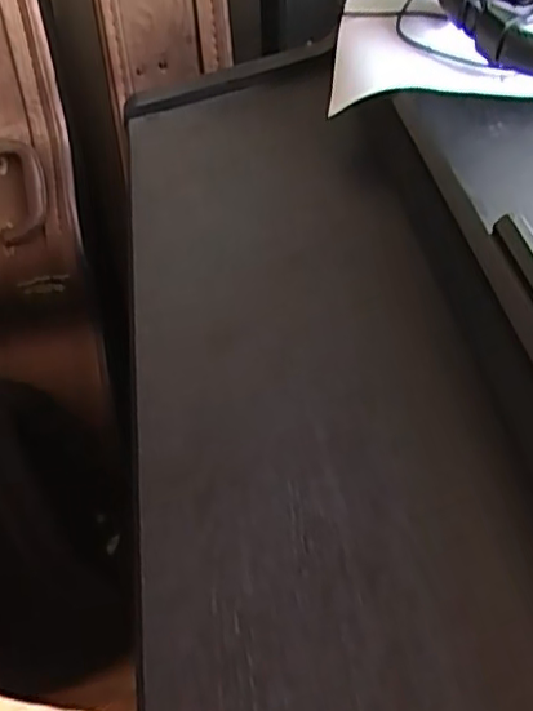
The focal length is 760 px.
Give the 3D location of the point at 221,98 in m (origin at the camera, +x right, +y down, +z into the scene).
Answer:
(-0.041, -0.236, 0.693)

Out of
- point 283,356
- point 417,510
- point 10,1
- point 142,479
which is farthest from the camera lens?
point 10,1

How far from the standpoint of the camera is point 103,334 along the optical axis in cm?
99.5

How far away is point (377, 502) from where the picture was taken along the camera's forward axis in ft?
1.250

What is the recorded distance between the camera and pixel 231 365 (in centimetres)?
47.3

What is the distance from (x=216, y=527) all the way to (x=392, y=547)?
9.0cm

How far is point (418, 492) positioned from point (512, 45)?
336 mm

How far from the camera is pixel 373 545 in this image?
0.365 m

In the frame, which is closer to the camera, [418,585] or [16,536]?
[418,585]

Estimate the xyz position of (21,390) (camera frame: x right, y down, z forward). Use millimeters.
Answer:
(-302, 42, 965)

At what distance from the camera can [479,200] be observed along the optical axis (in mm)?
436

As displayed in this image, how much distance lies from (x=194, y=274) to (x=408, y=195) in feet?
0.561

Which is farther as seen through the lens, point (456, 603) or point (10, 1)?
point (10, 1)

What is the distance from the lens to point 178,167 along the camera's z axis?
625mm

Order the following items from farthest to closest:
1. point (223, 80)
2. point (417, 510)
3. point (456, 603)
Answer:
point (223, 80) → point (417, 510) → point (456, 603)

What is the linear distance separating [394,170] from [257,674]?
0.332 metres

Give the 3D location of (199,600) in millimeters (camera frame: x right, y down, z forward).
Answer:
(-31, 114, 364)

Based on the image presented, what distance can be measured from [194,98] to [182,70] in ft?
1.141

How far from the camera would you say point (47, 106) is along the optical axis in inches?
38.76

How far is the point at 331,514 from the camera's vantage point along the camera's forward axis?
382mm

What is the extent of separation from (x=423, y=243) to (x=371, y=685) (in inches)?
10.07

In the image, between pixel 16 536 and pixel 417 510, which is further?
pixel 16 536

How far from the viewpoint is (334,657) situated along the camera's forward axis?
32.9 centimetres
